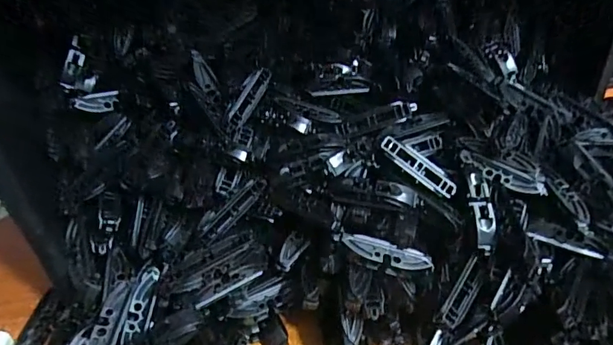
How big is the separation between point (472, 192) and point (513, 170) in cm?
5.3

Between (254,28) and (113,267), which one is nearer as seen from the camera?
(113,267)

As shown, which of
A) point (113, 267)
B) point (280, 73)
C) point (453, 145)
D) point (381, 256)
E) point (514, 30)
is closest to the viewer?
point (381, 256)

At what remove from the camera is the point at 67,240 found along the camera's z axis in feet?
1.364

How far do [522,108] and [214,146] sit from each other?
0.988ft

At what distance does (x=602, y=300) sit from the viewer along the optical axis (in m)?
0.355

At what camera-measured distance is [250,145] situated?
443mm

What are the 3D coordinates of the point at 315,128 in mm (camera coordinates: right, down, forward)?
(9, -44, 449)

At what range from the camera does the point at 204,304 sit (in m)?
0.357

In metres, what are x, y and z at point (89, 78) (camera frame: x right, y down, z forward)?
(-0.217, -0.094, 0.456)

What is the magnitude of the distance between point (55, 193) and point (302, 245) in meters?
0.224

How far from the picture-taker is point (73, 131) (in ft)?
1.433

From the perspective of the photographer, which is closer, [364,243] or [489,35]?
[364,243]

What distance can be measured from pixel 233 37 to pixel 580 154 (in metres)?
0.362

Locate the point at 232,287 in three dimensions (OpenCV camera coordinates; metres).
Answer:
(-0.061, 0.094, 0.373)

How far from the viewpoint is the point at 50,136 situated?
41.3 centimetres

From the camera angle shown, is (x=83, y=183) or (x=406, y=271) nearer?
(x=406, y=271)

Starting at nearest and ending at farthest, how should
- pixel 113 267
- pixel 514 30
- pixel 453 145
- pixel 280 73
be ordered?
pixel 113 267, pixel 453 145, pixel 280 73, pixel 514 30

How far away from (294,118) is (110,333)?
247 mm

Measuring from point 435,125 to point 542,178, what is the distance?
106 mm

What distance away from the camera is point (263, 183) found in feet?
1.362

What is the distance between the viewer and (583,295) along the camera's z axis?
35.7 centimetres

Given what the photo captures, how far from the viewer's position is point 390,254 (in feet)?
1.174
